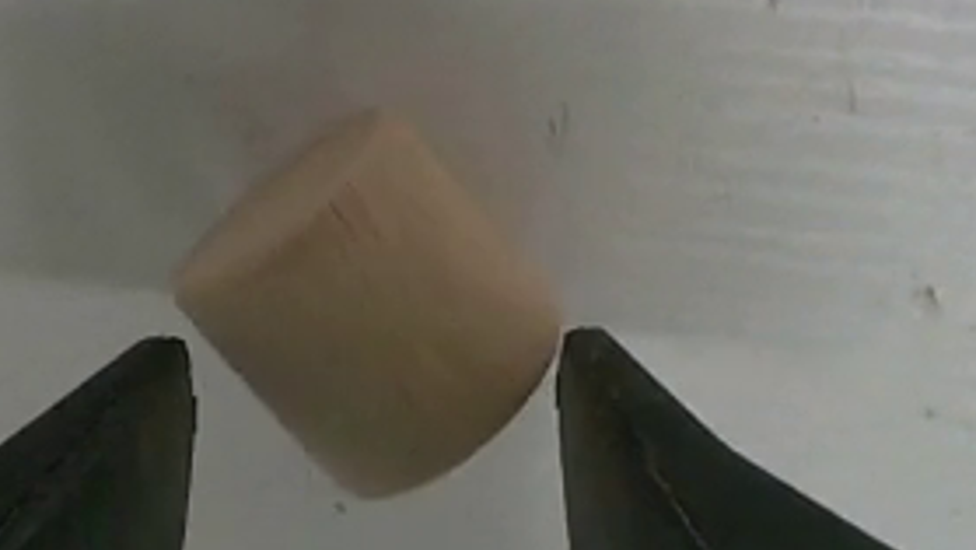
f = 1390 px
the rounded tan block grasp width - 0.037 m.
the rounded tan block range from camera - 0.138 m.
